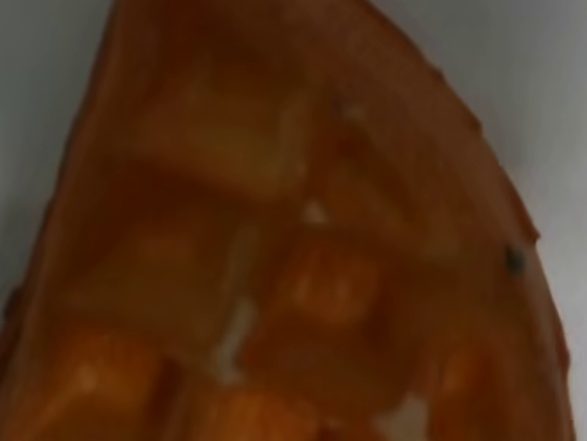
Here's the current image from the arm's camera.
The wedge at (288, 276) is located 0.01 m from the end effector's fingertips.
